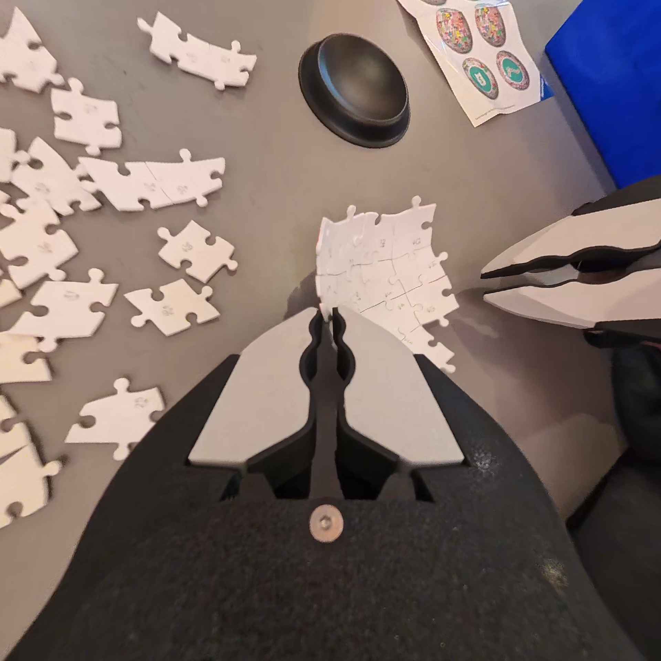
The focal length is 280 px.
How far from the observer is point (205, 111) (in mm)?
169

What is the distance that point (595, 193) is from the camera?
0.980 ft

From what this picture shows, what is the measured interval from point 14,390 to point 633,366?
414mm

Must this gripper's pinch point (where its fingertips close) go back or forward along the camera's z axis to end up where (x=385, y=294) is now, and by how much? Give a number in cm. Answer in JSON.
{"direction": "forward", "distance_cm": 3.9}

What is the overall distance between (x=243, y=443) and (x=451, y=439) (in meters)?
0.051

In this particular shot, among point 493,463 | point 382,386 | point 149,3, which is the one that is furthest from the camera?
point 149,3

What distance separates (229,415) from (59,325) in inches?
4.33

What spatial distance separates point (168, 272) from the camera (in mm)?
146

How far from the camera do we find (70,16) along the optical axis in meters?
0.152

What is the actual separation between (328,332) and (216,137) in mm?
136

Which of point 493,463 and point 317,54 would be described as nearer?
point 493,463

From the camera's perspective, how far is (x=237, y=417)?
0.239ft

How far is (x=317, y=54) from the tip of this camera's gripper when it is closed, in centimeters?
18.7

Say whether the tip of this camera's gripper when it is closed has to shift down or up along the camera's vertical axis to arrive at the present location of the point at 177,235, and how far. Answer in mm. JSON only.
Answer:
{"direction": "up", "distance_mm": 41}

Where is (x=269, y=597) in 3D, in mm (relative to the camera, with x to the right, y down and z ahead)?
(-9, 39, 41)

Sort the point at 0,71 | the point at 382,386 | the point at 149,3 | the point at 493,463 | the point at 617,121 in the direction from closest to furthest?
the point at 493,463 → the point at 382,386 → the point at 0,71 → the point at 149,3 → the point at 617,121

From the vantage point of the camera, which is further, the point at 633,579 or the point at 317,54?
the point at 317,54

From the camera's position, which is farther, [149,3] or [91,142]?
[149,3]

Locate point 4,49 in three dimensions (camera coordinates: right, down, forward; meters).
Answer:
(-0.160, -0.138, 0.136)

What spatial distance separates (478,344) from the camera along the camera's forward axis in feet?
0.680

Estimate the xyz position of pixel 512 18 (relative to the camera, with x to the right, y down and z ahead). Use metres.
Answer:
(0.195, -0.335, 0.297)

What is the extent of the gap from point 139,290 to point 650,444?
38.4 cm

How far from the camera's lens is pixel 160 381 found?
5.34 inches

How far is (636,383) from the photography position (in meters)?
0.237

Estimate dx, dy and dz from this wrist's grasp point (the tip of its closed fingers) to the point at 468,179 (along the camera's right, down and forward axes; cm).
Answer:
(11.9, -11.9, 9.3)

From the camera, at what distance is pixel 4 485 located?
10.9cm

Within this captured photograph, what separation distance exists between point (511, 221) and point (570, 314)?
0.418 ft
